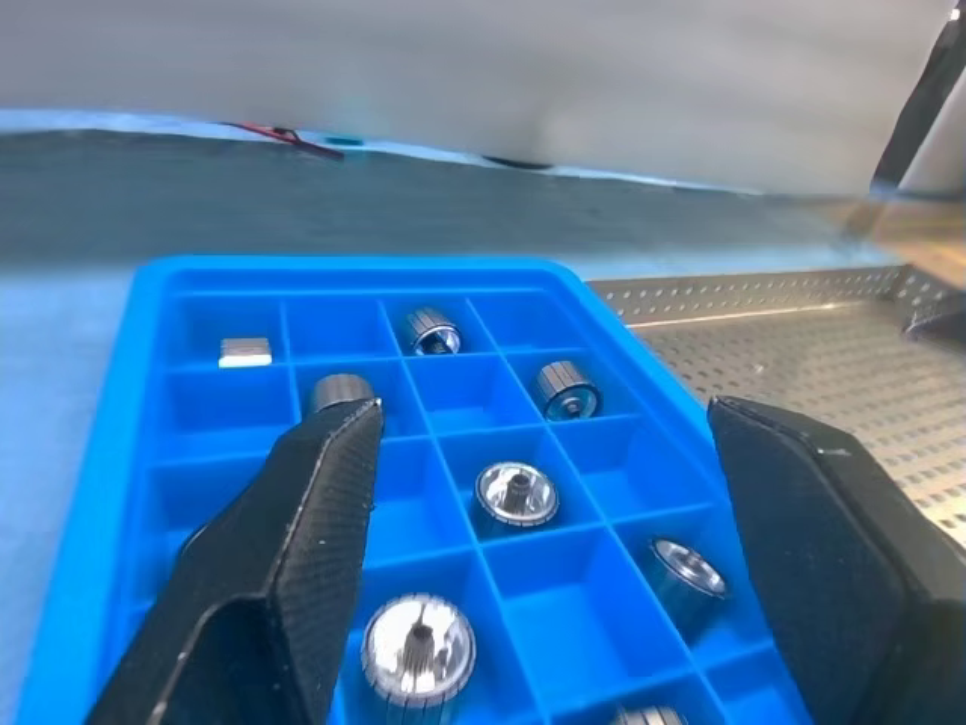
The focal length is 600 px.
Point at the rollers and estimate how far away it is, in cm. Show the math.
Position in the image: (515, 493)
Opposite edges: (476, 496), (557, 496)
Span in pixels = 557 - 476 = 81 px
Physical span ≈ 3.2 cm
Distance = focal length * physical span / span in pixels = 600 * 3.2 / 81 = 23.7 cm
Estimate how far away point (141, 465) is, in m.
0.181
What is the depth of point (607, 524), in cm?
21.1
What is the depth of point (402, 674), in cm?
16.1
